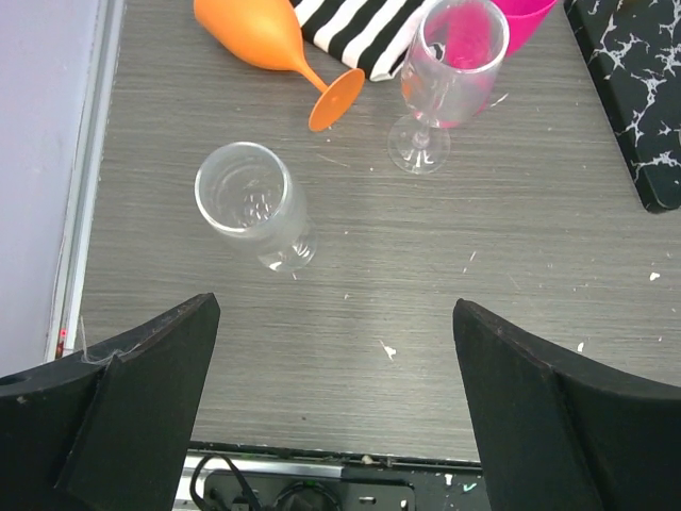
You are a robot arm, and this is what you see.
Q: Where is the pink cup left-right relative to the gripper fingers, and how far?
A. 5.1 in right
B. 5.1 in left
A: A
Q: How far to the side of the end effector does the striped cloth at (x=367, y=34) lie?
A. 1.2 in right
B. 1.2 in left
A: A
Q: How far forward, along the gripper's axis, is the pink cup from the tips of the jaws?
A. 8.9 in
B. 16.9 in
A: A
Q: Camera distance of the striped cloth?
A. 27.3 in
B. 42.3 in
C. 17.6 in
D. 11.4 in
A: C
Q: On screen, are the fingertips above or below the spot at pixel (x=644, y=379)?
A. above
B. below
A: A
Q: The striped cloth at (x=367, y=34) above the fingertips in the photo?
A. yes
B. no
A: A
